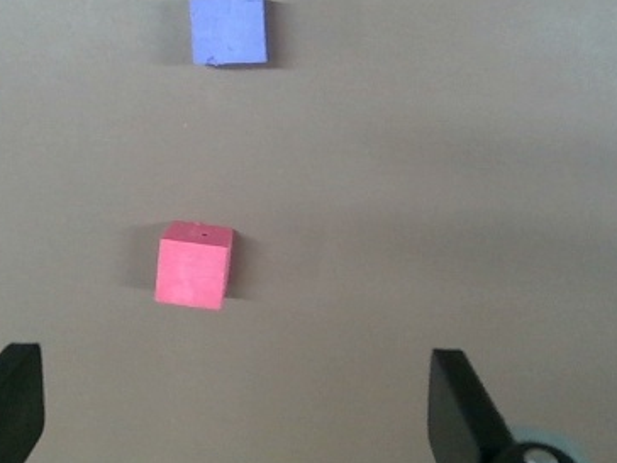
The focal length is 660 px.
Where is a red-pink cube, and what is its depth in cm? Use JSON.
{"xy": [195, 250], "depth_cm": 58.0}
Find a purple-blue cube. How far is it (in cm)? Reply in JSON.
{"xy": [226, 21], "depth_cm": 55.4}
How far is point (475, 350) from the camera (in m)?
0.65
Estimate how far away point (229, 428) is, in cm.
66.2
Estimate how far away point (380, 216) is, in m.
0.63
